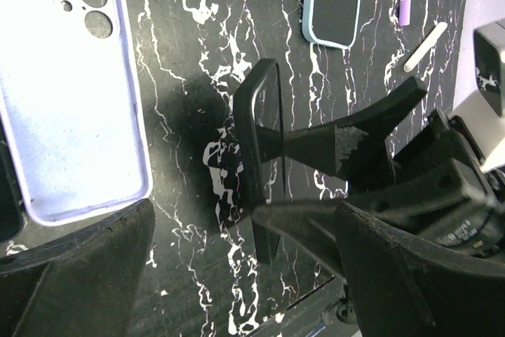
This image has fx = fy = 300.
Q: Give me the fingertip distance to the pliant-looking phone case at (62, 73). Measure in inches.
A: 5.3 inches.
